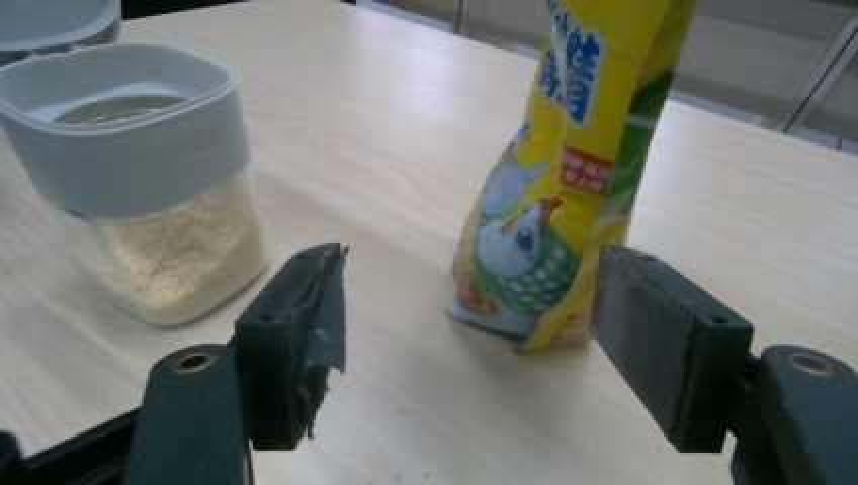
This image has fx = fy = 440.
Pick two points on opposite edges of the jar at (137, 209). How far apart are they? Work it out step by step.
Real size ≈ 12.2 cm
Edge pixels: (108, 46), (158, 326)
Size in pixels = sqrt((158 - 108)^2 + (326 - 46)^2) = 284 px
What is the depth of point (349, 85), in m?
0.43
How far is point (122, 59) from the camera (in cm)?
18.4
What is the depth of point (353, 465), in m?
0.17
